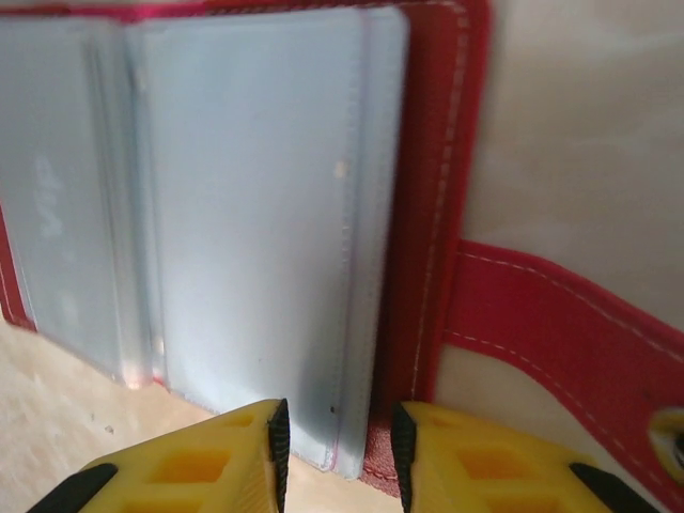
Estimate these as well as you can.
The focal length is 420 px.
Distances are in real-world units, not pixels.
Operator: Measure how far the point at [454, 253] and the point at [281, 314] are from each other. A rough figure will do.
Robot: 0.04 m.
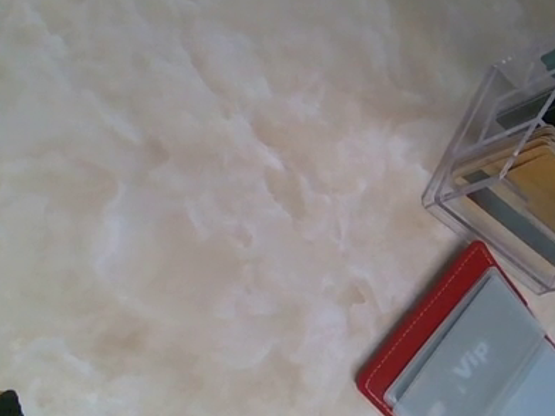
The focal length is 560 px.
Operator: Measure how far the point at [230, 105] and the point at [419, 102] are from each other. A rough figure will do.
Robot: 0.10 m.
